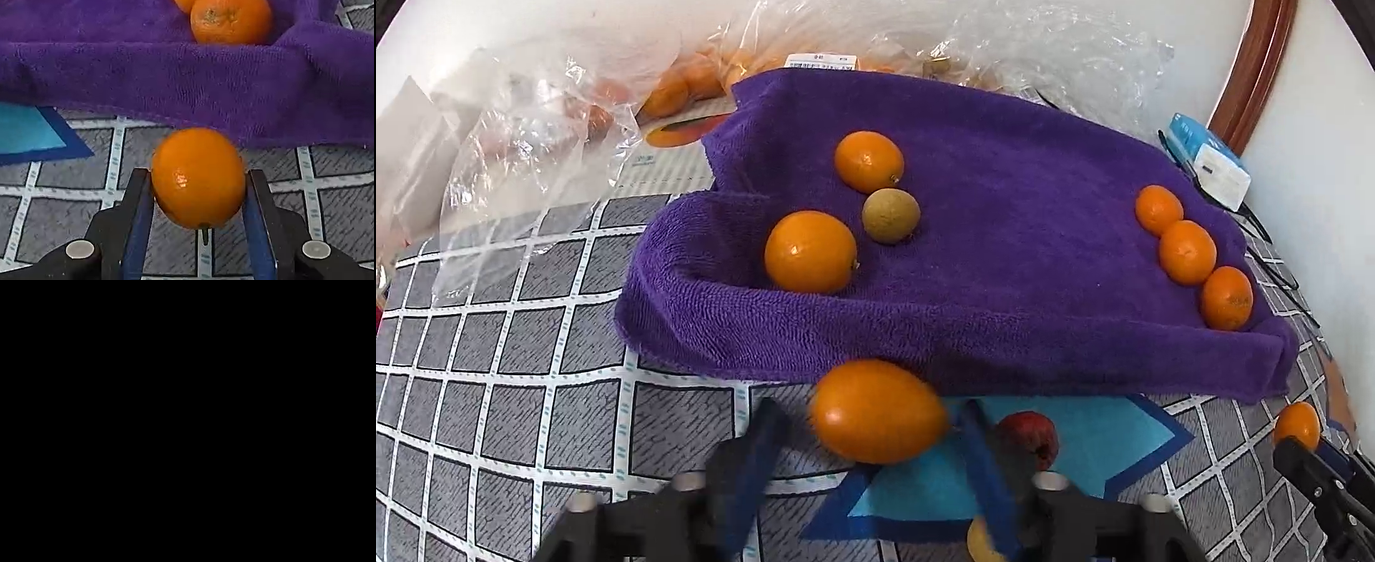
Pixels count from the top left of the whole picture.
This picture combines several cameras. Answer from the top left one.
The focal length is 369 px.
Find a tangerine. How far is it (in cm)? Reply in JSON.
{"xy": [198, 178], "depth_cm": 10.5}
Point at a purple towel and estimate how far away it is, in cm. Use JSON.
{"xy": [100, 14], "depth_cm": 23.9}
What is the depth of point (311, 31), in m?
0.15
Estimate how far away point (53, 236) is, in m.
0.14
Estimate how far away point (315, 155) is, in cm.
15.2
